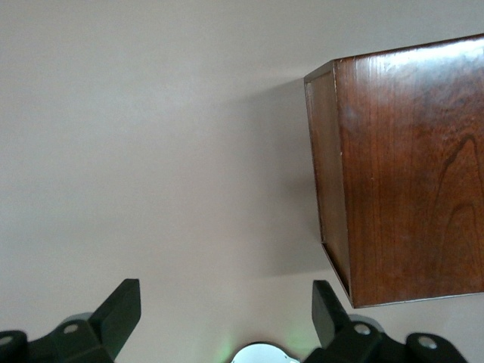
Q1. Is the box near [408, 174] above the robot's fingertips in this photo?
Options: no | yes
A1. yes

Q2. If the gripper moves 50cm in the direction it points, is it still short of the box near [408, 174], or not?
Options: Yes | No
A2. No

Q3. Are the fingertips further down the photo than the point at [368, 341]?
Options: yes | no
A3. no

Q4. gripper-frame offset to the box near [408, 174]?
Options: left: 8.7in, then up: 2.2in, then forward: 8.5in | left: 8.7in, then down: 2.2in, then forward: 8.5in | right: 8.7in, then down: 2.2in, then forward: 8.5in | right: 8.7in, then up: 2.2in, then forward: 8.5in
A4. right: 8.7in, then up: 2.2in, then forward: 8.5in

